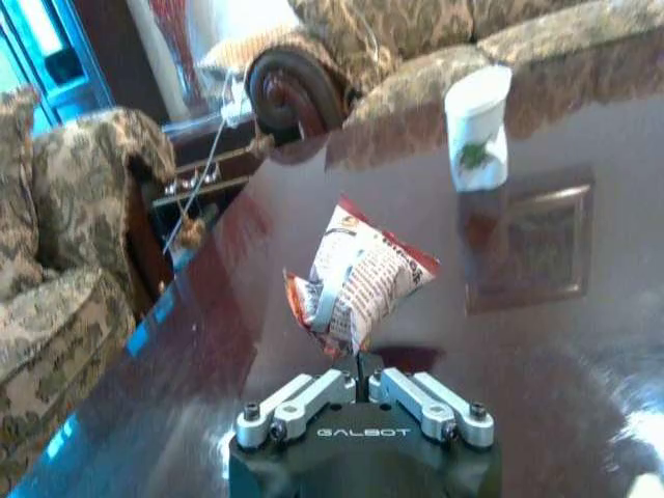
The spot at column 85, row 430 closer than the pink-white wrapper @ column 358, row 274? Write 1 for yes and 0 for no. 0
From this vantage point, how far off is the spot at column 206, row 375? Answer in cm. 28.1
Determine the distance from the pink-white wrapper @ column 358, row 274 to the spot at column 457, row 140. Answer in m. 0.208
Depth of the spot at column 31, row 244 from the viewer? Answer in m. 0.753
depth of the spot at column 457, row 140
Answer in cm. 34.8
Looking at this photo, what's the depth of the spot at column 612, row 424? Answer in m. 0.162
